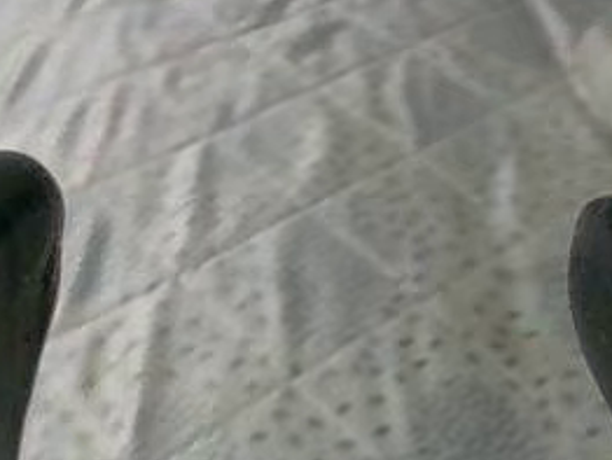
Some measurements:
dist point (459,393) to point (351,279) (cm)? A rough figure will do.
Close to 10 centimeters.

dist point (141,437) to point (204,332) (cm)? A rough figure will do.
Close to 7 centimeters.

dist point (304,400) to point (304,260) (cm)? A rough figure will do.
Close to 10 centimeters.

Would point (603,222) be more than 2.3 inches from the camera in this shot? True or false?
True

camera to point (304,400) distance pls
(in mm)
Looks like 505 millimeters.

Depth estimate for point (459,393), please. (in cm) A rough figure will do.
Its depth is about 51 centimeters.

